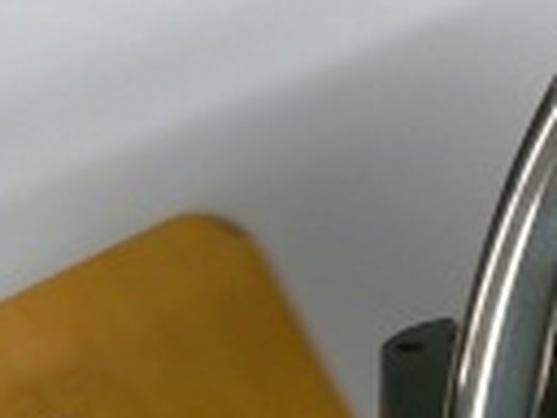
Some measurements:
The z-distance from the camera to point <432, 215> is one hundred ninety-seven millimetres.
Along the camera's viewing axis, point <41, 189> is one hundred ninety-four millimetres out.
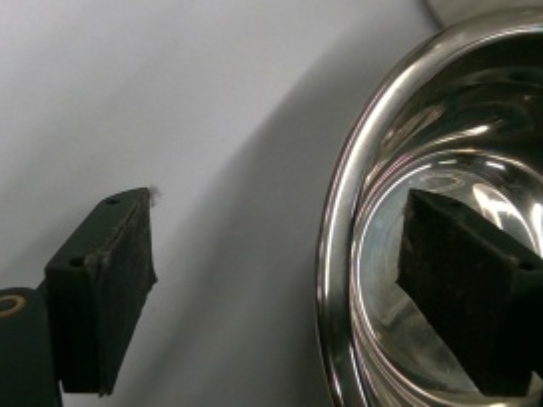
The z-distance from the camera to point <172, 366> is one hundred twenty-one millimetres.
Along the camera's viewing axis, the steel bowl @ <506, 210> is one hundred thirty-five millimetres out.
